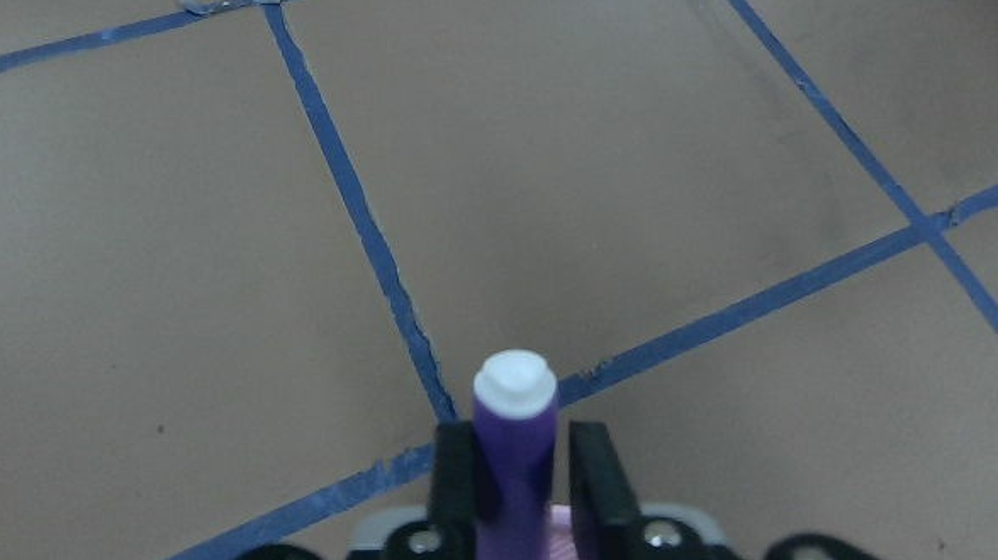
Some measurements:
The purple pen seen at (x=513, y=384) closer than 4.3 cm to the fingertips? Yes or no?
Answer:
Yes
